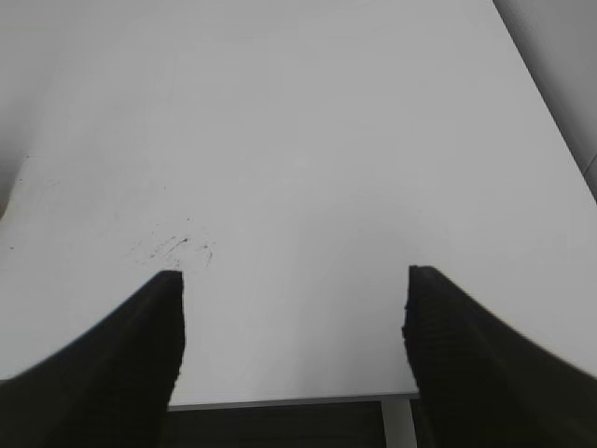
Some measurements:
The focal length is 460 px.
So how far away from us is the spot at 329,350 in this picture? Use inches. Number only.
13.3
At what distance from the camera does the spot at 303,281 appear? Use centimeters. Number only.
37.3
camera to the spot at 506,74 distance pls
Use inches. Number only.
19.6
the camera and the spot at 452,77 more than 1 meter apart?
Nope
